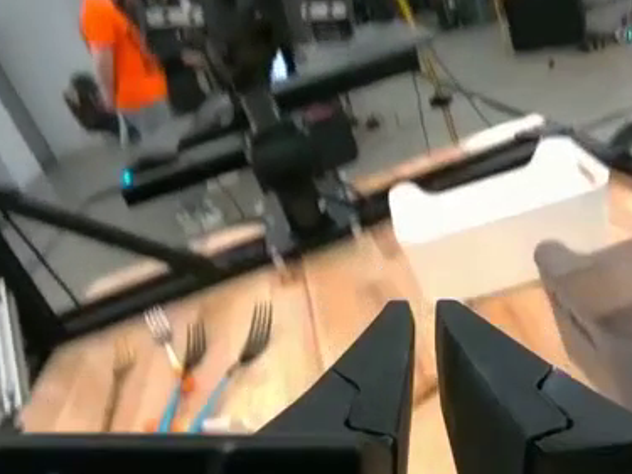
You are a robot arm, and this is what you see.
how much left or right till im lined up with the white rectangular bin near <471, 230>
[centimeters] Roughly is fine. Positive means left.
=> -7
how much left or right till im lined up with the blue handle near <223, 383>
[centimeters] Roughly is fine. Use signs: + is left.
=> +16
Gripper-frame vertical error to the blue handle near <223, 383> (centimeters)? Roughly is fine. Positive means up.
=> -26
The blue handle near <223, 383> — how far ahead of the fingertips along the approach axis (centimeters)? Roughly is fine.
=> 33
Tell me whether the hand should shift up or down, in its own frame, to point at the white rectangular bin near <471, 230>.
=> down
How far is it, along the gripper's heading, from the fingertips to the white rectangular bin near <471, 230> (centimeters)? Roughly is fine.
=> 34
